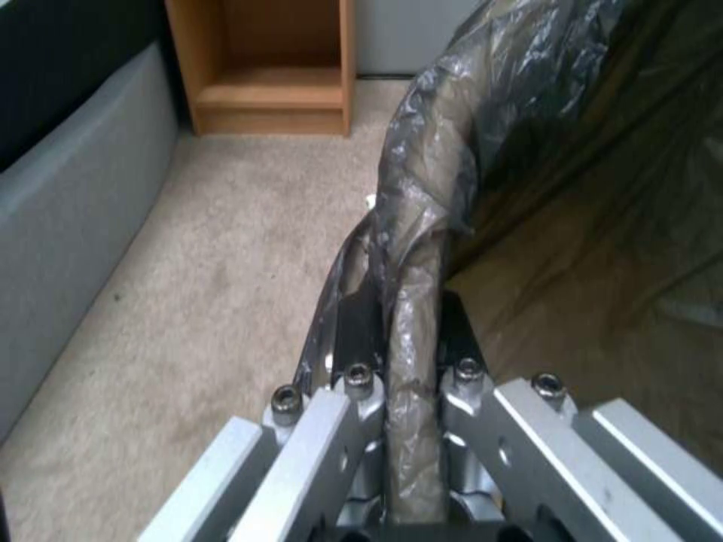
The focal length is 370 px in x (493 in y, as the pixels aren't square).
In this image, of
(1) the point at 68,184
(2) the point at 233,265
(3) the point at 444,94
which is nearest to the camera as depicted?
(3) the point at 444,94

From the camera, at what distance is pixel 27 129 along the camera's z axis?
19.50 inches

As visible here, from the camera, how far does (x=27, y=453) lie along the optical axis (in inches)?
17.45

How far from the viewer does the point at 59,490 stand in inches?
16.61

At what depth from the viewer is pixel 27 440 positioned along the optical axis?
1.481 ft

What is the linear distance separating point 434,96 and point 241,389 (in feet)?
1.50

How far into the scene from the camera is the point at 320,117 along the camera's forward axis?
928 mm

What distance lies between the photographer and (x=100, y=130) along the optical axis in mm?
588

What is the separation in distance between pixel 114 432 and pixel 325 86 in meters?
0.75

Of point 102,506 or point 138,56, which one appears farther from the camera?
point 138,56

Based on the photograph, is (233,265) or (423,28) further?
(423,28)

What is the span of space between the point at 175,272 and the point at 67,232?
151mm

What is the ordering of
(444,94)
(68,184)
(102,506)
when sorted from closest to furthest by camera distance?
1. (444,94)
2. (102,506)
3. (68,184)

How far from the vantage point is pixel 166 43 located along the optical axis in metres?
0.82

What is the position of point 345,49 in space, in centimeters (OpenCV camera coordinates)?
(-4.1, -38.2, 83.5)

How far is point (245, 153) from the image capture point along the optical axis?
34.23 inches

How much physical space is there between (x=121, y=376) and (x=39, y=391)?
0.330ft

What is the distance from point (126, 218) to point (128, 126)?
125mm

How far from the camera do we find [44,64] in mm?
514

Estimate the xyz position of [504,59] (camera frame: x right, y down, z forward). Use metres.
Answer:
(0.043, -0.050, 0.115)

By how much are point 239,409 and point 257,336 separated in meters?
0.10

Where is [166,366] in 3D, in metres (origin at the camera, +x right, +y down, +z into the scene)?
(-0.276, 0.095, 0.518)

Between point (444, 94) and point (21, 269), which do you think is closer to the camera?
point (444, 94)
